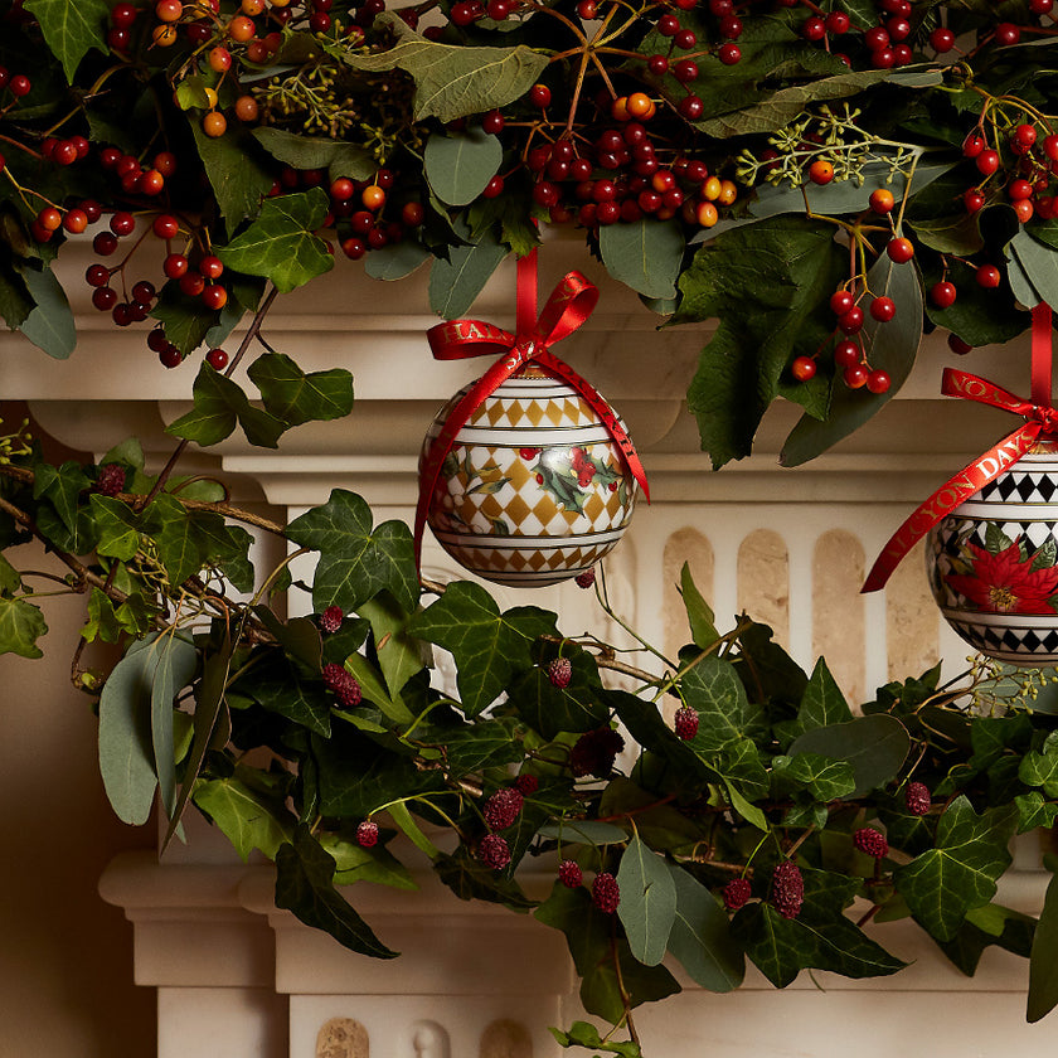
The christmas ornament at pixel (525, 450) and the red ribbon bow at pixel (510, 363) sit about 38 millimeters from each other.
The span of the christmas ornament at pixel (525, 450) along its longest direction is 124 millimeters.
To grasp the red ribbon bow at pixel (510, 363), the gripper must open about 100 millimeters.
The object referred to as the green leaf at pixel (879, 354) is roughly 84 millimeters long.
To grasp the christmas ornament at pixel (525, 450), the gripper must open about 79 millimeters.
